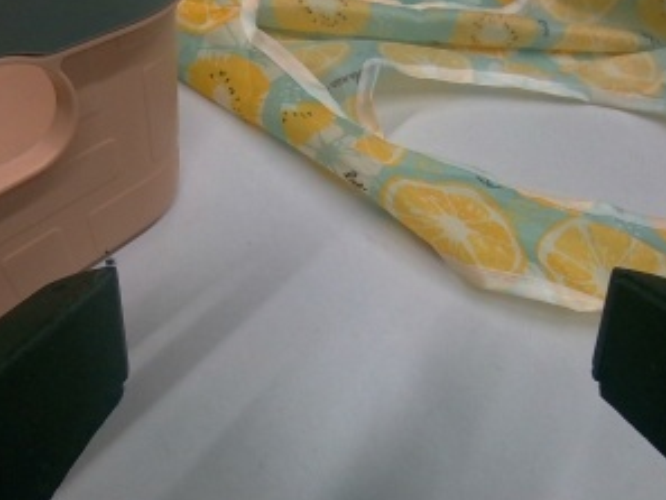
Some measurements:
- Find the depth of the spot at (467,483). Reply in plain English.
- Its depth is about 0.131 meters.
- Depth reading at the spot at (407,155)? Reply in plain English.
- The depth is 0.192 meters.
- If you measured straight from the spot at (270,191) to the spot at (467,483) with a ruler, what would you get? Reply in plain English.
- Straight line: 0.118 meters.
- how far away is the spot at (34,371) from the camera in this shot
Reply in plain English.
- 0.061 meters, roughly.
- Depth to the spot at (602,68), please. Reply in plain English.
- Around 0.272 meters.
